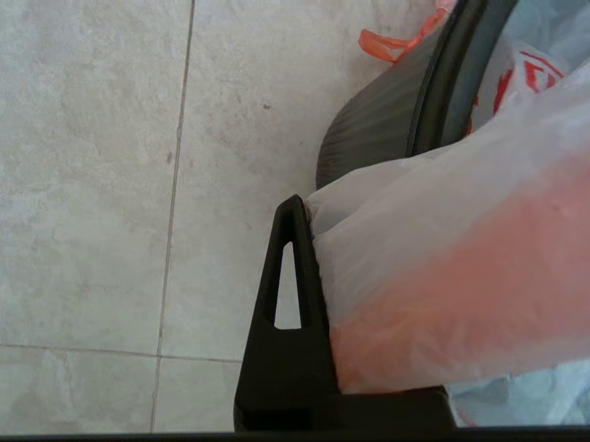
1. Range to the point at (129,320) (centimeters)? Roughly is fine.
38
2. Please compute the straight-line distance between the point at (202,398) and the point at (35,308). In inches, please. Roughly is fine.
7
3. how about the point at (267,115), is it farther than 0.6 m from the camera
no
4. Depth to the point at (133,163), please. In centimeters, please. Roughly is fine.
36
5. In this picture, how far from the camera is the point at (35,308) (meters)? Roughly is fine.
0.36
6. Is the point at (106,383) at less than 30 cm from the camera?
no
